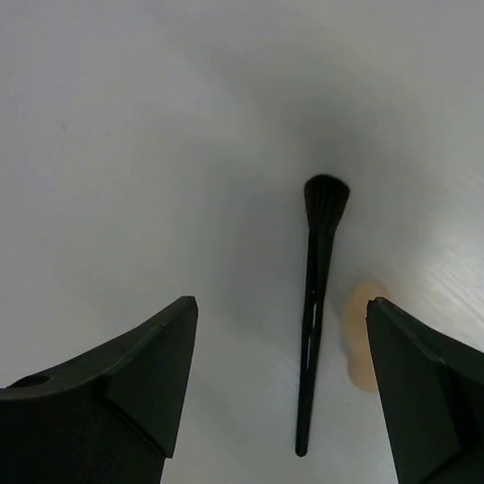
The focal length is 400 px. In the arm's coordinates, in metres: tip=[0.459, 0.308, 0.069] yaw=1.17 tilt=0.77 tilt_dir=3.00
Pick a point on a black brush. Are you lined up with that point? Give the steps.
Black brush: pixel (314, 303)
Where the gripper would land if lowered straight down: (317, 267)
Error right in the picture ≈ -0.003 m
Error up in the picture ≈ -0.022 m
Picture right, in the arm's axes = (cos(yaw), sin(yaw)) = (cos(1.17), sin(1.17)) = (0.390, 0.921)
Picture up, in the arm's axes = (-sin(yaw), cos(yaw)) = (-0.921, 0.390)
Move = error right * picture right + error up * picture up = -0.003 * (0.390, 0.921) + (-0.022) * (-0.921, 0.390) = (0.019, -0.011) m
Target = tip + move = (0.459, 0.308) + (0.019, -0.011) = (0.478, 0.297) m
Length of the move = sqrt(0.019^2 + (-0.011)^2) = 0.022 m
Lined up (within 0.02 m)? 0.022 >= 0.02, so no
